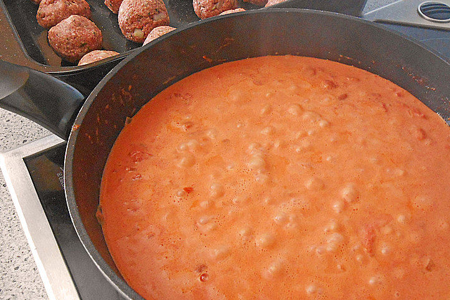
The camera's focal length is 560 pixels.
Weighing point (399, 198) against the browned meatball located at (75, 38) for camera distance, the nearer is point (399, 198).
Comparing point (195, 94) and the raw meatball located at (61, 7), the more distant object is the raw meatball located at (61, 7).
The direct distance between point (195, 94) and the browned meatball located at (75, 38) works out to 4.8 inches.
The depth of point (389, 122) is 14.8 inches.
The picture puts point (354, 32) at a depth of 15.2 inches.
